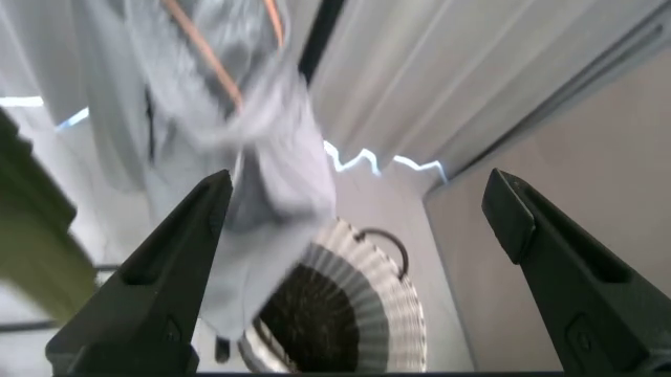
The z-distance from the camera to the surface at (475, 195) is 4.5 feet.
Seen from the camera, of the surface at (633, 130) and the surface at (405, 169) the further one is the surface at (405, 169).
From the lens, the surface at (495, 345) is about 4.0 feet away.
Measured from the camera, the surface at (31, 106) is 3.6 feet away.
